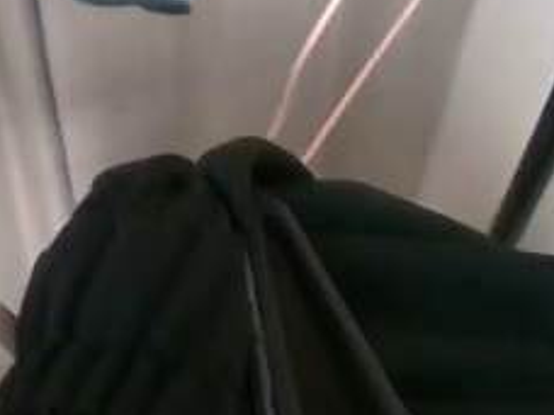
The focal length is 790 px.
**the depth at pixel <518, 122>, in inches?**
31.6 in

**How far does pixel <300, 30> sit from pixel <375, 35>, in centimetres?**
7.0 cm

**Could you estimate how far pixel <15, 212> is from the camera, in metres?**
1.092 m

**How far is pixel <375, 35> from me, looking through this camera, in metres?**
0.767 m

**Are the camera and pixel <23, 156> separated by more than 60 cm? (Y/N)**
Y

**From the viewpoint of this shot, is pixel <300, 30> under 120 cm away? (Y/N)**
Y

